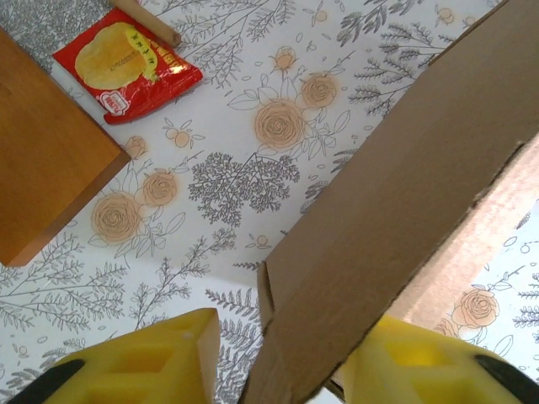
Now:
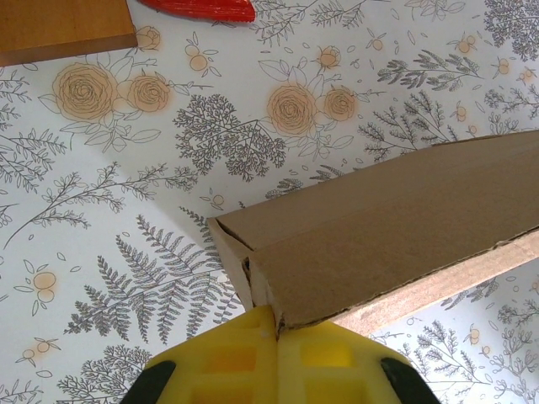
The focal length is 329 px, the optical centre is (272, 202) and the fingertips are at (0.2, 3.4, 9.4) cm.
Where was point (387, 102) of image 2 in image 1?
[362, 57]
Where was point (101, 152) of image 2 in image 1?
[151, 256]
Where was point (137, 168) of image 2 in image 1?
[184, 253]
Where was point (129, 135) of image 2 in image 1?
[163, 231]
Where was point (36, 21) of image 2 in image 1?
[56, 190]
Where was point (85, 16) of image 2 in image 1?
[82, 164]
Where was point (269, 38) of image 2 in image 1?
[225, 79]
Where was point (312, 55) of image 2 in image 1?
[268, 68]
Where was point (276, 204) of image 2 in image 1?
[310, 215]
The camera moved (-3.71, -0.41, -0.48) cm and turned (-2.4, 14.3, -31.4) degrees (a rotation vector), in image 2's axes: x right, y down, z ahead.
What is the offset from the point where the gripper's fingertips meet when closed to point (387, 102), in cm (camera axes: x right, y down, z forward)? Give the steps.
In image 1: (362, 57)
Lens distortion: small
Without the rotation = (362, 57) rotated by (2.4, -14.3, 31.4) degrees = (345, 95)
Parallax in x = 345 - 387 = -42 px
Pixels from centre = 345 - 272 = 73 px
Depth = (focal length * move right - pixels from centre * move ahead) / parallax = (329 * (-3.71) - 73 * (-0.48)) / (-42) = (-1220.59 - (-35.04)) / (-42) = -1185.55 / (-42) = 28.2 cm
Right of the camera = (x - centre x) * depth / focal length = (387 - 272) * 28.2 / 329 = 9.9 cm
Down from the camera = (y - centre y) * depth / focal length = (102 - 202) * 28.2 / 329 = -8.6 cm
Offset = (right, down, depth) - fingertips = (9.9, -8.6, 28.2) - (0.2, 3.4, 9.4) = (9.7, -12.0, 18.8) cm
Is that point where the fingertips would close? no
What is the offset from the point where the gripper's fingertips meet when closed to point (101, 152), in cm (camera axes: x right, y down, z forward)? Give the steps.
In image 1: (151, 256)
Lens distortion: small
Without the rotation = (151, 256) rotated by (2.4, -14.3, 31.4) degrees = (42, 144)
Parallax in x = 42 - 101 = -59 px
Pixels from centre = 42 - 272 = -230 px
Depth = (focal length * move right - pixels from centre * move ahead) / parallax = (329 * (-3.71) - (-230) * (-0.48)) / (-59) = (-1220.59 - 110.4) / (-59) = -1330.99 / (-59) = 22.6 cm
Right of the camera = (x - centre x) * depth / focal length = (101 - 272) * 22.6 / 329 = -11.7 cm
Down from the camera = (y - centre y) * depth / focal length = (152 - 202) * 22.6 / 329 = -3.4 cm
Offset = (right, down, depth) - fingertips = (-11.7, -3.4, 22.6) - (0.2, 3.4, 9.4) = (-11.9, -6.8, 13.2) cm
Is that point where the fingertips would close? no
